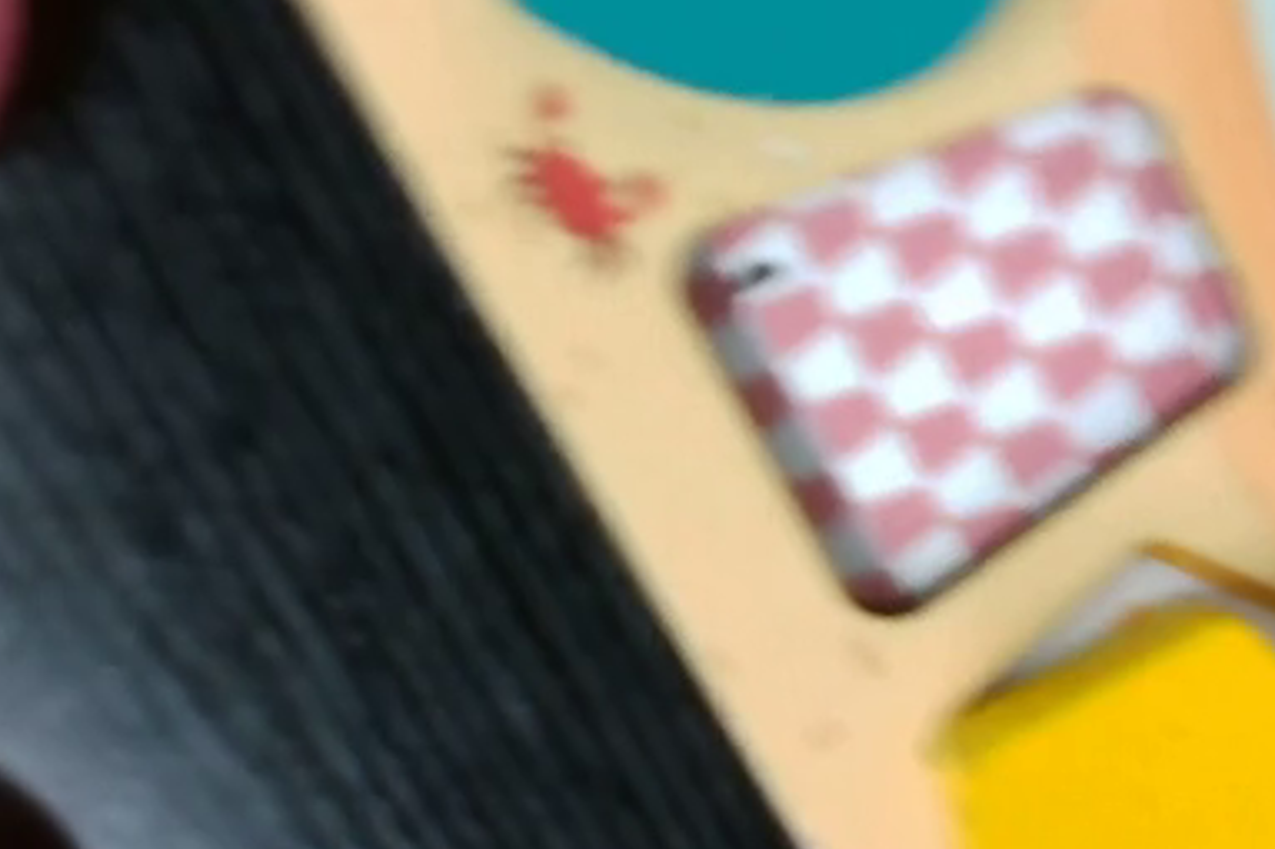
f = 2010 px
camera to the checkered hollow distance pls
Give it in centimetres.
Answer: Approximately 14.9 centimetres
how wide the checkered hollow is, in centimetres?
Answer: Approximately 3.5 centimetres
